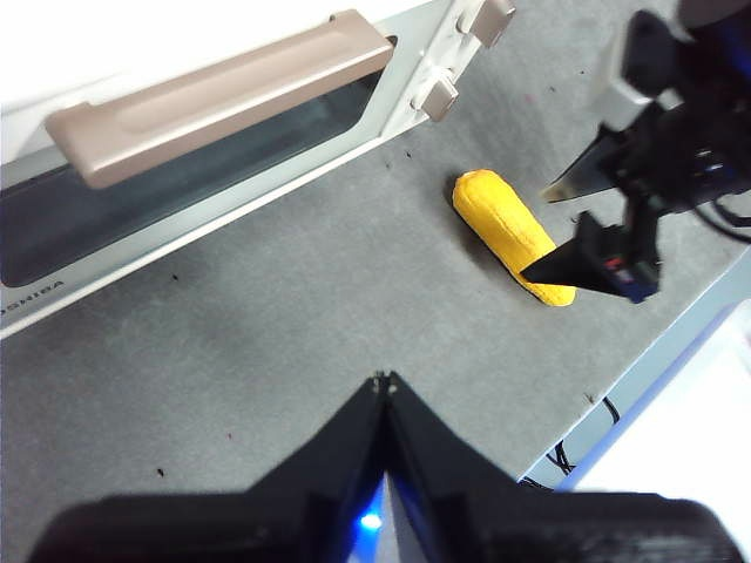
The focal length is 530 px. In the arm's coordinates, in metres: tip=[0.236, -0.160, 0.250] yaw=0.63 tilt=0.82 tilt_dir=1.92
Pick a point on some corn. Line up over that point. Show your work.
Corn: at (511, 235)
Going straight down, the gripper lands at: (276, 481)
Offset right in the picture ≈ 0.166 m
Offset up in the picture ≈ 0.183 m
Picture right, in the arm's axes = (cos(yaw), sin(yaw)) = (cos(0.63), sin(0.63)) = (0.808, 0.589)
Picture up, in the arm's axes = (-sin(yaw), cos(yaw)) = (-0.589, 0.808)
Move = offset right × picture right + offset up × picture up = 0.166 × (0.808, 0.589) + 0.183 × (-0.589, 0.808) = (0.026, 0.246) m
Goal = tip + move = (0.236, -0.160) + (0.026, 0.246) = (0.262, 0.086) m
Distance to move = √(0.026² + 0.246²) = 0.247 m
Lined up before moving (within 0.02 m)? 0.247 ≥ 0.02, so no
